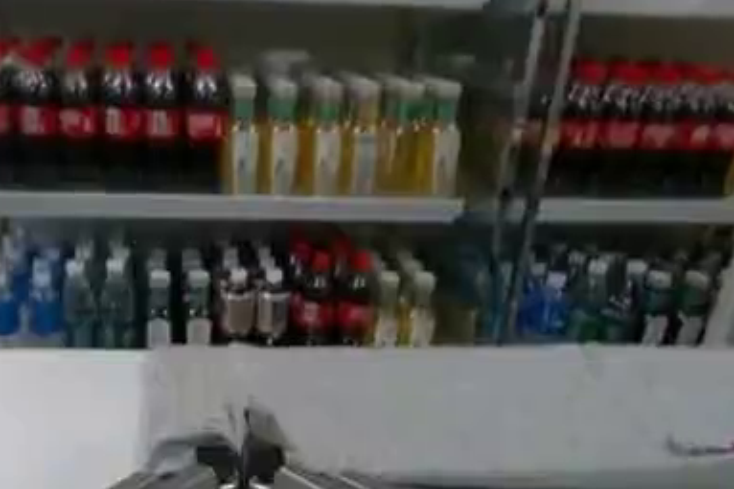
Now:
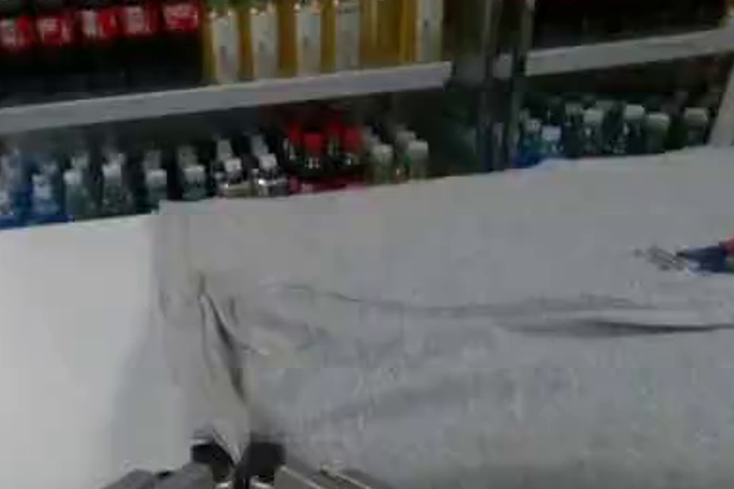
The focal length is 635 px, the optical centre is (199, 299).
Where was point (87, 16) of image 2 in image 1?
[111, 114]
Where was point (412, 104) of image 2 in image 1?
[421, 233]
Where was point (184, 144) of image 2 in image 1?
[191, 247]
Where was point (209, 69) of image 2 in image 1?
[226, 179]
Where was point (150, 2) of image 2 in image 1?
[175, 109]
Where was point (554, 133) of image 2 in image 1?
[560, 279]
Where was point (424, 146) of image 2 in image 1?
[431, 277]
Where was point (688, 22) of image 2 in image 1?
[693, 190]
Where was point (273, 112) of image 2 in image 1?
[283, 225]
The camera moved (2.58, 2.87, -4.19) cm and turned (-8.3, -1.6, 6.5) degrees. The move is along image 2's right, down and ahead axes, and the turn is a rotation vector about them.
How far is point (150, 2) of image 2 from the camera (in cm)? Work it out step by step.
In image 1: (175, 109)
Lens distortion: small
Corrected for the turn = (175, 109) rotated by (8.3, 1.6, -6.5) degrees = (164, 7)
Shift in x = 164 - 150 = 14 px
Pixels from centre = 164 - 199 = -35 px
Depth = (focal length * move right - pixels from centre * move ahead) / shift = (635 * 2.58 - (-35) * (-4.19)) / 14 = (1638.3 - 146.65) / 14 = 1491.65 / 14 = 106.5 cm
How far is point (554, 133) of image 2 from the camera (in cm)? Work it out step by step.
In image 1: (560, 279)
Lens distortion: small
Corrected for the turn = (560, 279) rotated by (8.3, 1.6, -6.5) degrees = (581, 141)
Shift in x = 581 - 554 = 27 px
Pixels from centre = 581 - 199 = 382 px
Depth = (focal length * move right - pixels from centre * move ahead) / shift = (635 * 2.58 - 382 * (-4.19)) / 27 = (1638.3 - (-1600.58)) / 27 = 3238.88 / 27 = 120.0 cm
